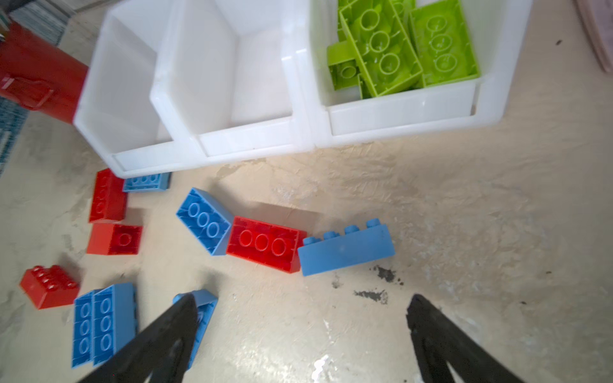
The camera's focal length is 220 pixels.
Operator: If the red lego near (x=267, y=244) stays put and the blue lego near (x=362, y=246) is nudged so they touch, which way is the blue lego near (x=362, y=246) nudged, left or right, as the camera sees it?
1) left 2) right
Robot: 1)
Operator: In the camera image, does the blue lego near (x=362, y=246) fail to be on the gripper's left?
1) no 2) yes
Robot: 2)
